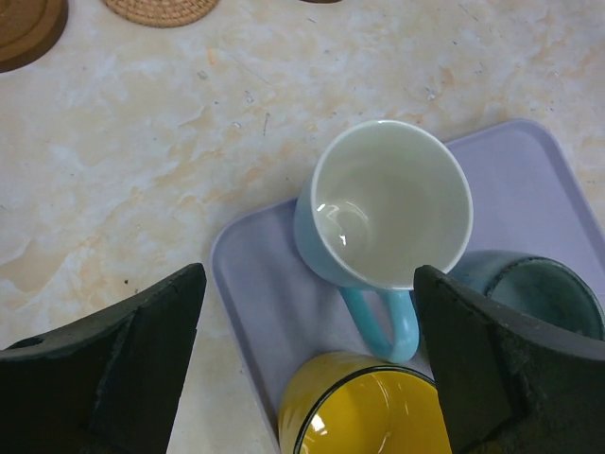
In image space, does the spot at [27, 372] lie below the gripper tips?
Yes.
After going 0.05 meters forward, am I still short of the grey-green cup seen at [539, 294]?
No.
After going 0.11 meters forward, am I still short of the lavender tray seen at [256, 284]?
No.
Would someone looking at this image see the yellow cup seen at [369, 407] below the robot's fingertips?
Yes.
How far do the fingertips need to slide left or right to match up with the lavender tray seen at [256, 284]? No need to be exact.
4 centimeters left.
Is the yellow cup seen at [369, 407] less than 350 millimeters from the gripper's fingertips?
Yes.
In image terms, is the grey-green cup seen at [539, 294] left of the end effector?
No.
